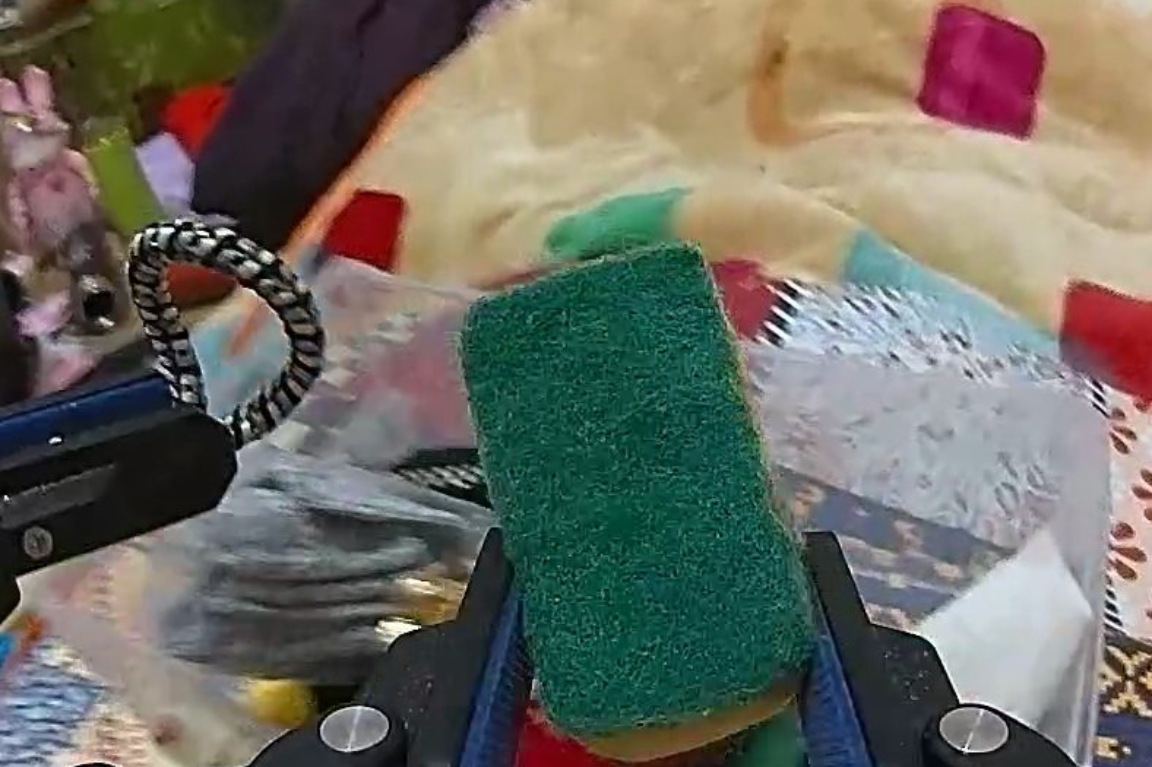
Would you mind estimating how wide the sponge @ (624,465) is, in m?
About 0.033 m.
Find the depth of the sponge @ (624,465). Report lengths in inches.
About 4.4 in.
